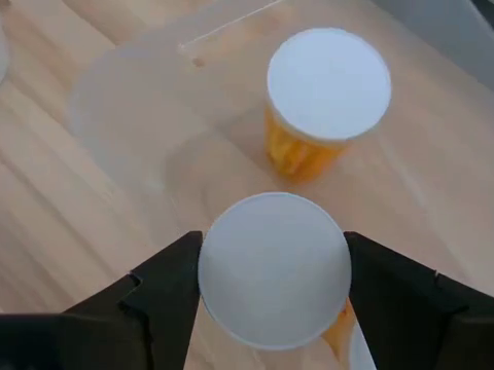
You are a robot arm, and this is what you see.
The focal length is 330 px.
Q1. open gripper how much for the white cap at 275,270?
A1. 4.3 cm.

